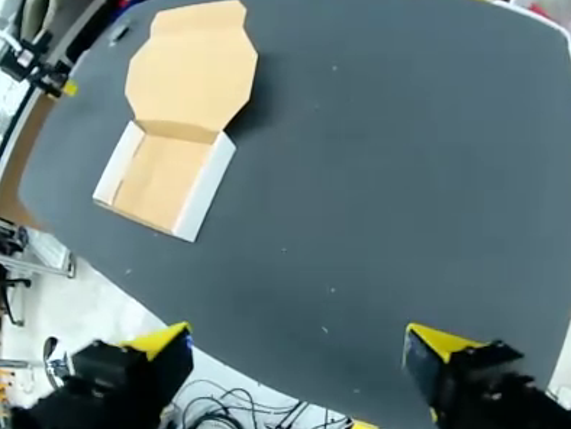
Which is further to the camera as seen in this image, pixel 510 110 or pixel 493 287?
pixel 510 110

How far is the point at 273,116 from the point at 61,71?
6.926 ft

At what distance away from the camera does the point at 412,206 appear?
316 millimetres

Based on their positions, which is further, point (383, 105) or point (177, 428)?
point (177, 428)

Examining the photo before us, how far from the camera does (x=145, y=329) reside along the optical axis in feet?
3.97

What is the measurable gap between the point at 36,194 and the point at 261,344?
66.5 centimetres

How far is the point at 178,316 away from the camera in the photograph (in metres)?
0.36

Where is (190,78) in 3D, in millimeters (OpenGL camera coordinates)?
(-132, 186, -376)

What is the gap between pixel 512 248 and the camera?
26.7 centimetres

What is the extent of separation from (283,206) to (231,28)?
24.5 centimetres

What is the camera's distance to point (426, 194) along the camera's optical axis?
315 mm

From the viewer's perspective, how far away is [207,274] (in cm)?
36.5

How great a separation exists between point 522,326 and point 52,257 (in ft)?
6.71

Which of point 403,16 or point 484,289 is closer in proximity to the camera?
point 484,289

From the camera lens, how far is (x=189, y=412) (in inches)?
36.52

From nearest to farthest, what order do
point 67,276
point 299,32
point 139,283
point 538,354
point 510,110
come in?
point 538,354, point 510,110, point 139,283, point 299,32, point 67,276

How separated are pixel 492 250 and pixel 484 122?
0.17 m

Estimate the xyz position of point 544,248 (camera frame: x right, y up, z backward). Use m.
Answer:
(0.295, -0.040, -0.253)

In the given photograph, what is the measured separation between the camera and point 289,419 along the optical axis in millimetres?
850

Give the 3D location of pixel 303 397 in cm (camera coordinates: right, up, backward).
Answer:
(1.8, -20.1, -29.0)

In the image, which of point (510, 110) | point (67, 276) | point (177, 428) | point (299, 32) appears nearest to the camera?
point (510, 110)

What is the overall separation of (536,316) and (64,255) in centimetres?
193.5

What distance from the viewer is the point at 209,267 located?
366 mm
